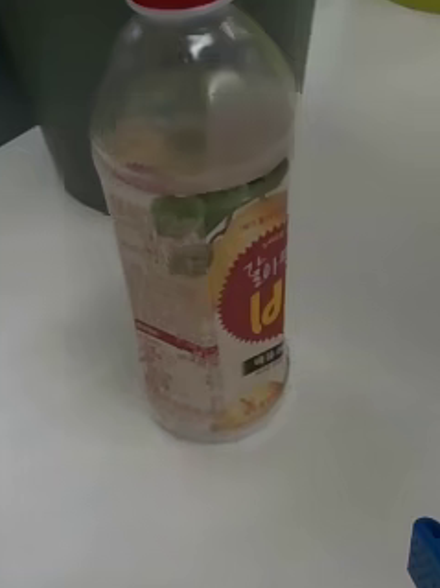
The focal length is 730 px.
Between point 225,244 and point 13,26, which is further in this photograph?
point 13,26

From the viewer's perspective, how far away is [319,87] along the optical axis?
51.1 centimetres

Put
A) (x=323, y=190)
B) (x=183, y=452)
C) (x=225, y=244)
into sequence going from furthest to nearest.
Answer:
(x=323, y=190) → (x=183, y=452) → (x=225, y=244)

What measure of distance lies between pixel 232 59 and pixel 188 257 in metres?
0.06

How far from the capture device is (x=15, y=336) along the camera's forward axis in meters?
0.37

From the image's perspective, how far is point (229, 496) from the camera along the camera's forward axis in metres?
0.30

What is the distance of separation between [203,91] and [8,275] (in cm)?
23.3

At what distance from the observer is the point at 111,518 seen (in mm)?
297

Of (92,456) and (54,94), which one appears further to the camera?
(54,94)

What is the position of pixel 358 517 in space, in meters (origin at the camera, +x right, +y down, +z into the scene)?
(0.055, 0.090, 0.293)

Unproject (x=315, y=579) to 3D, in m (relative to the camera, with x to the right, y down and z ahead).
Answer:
(0.036, 0.110, 0.276)

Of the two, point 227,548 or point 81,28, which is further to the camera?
point 81,28

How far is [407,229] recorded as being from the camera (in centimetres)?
40.6

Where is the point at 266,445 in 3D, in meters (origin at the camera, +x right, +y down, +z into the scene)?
(0.020, 0.067, 0.318)

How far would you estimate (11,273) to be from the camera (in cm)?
40.5

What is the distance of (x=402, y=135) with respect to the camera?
1.527ft

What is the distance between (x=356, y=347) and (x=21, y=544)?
178mm

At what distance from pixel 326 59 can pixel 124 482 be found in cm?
35.5

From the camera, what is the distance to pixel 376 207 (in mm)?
421

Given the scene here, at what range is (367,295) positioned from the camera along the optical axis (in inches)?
14.74

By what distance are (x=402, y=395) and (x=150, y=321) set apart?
0.13 meters

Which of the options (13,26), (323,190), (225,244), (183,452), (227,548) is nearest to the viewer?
(225,244)

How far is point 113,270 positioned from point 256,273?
0.16 m
